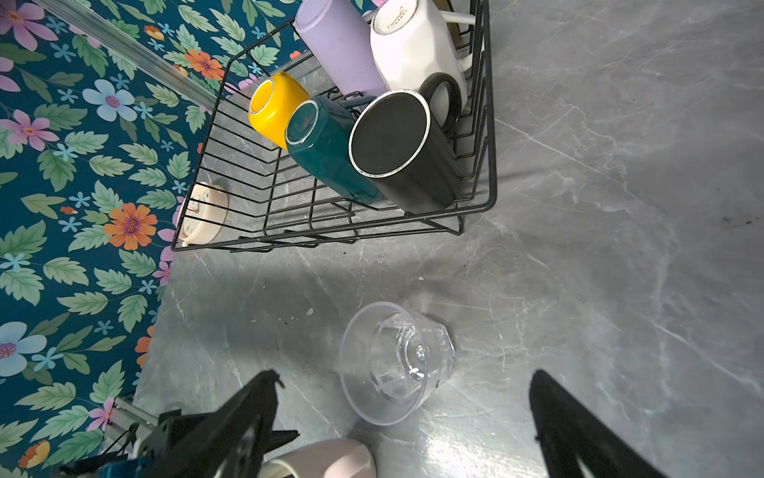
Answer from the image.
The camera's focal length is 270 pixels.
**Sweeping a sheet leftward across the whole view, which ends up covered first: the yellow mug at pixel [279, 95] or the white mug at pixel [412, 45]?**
the white mug

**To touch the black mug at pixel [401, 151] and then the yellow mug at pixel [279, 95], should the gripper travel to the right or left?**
left

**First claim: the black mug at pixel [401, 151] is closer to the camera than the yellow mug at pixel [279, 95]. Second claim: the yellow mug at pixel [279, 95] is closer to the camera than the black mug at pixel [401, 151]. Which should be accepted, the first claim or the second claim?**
the first claim

